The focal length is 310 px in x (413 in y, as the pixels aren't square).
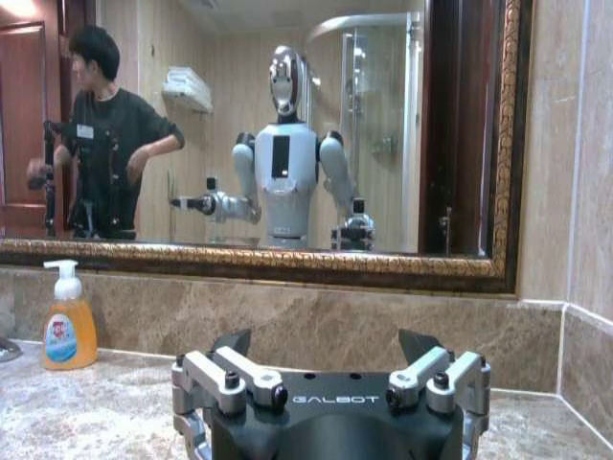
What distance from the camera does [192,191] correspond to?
2.589m

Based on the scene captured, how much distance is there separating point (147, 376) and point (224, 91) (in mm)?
2499

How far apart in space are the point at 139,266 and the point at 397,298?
545 mm

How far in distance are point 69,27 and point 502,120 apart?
2404 millimetres

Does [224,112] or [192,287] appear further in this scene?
[224,112]

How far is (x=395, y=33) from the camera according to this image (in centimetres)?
217.2

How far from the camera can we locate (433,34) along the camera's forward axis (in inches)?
62.11

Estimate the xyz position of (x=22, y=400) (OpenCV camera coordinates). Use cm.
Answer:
(-47.6, 20.3, 51.6)

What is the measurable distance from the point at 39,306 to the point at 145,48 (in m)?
1.981

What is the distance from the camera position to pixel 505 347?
0.564 metres

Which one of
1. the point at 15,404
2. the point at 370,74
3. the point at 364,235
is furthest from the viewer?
the point at 370,74

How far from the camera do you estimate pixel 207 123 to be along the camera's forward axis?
2.750m

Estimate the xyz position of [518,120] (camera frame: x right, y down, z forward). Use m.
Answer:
(0.353, -0.147, 0.519)

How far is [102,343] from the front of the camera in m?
0.676

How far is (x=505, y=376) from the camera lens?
0.563m

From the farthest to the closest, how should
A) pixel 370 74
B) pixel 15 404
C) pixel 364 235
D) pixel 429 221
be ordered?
1. pixel 370 74
2. pixel 429 221
3. pixel 364 235
4. pixel 15 404

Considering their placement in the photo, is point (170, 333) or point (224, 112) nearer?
point (170, 333)

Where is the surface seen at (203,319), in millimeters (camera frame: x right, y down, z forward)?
(-219, 129, 646)

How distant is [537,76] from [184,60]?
9.065ft

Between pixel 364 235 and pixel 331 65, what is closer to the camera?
pixel 364 235

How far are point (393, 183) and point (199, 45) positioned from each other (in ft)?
6.397

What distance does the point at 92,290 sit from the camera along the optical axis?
2.238 ft

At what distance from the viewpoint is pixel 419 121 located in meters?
1.880
